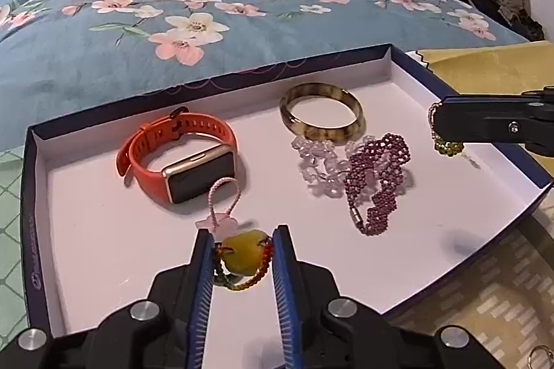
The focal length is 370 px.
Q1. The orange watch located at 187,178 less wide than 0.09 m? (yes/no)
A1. Yes

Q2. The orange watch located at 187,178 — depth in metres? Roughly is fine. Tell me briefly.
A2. Its depth is about 0.20 m.

